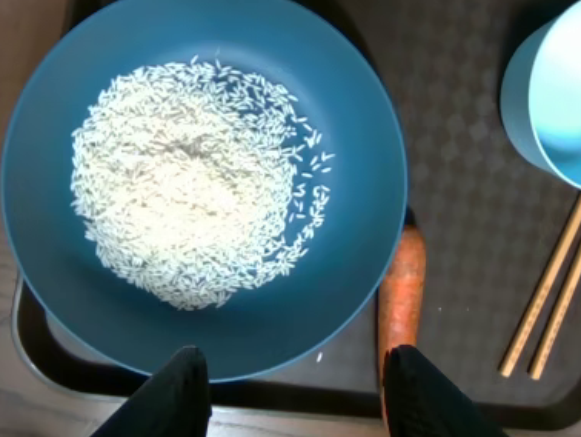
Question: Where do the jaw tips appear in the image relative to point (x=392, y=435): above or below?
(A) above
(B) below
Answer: A

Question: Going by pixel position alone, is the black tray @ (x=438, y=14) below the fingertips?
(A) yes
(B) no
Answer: B

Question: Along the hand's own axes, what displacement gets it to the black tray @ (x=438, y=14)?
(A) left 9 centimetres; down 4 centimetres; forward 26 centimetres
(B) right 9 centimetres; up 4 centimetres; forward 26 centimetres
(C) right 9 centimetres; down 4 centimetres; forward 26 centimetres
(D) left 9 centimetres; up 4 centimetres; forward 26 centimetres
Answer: B

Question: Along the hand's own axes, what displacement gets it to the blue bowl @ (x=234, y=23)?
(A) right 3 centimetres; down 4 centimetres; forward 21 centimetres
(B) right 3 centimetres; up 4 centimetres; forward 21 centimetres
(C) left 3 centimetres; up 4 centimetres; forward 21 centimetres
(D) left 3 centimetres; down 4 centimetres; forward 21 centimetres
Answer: C

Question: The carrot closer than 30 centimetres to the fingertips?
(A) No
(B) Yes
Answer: B

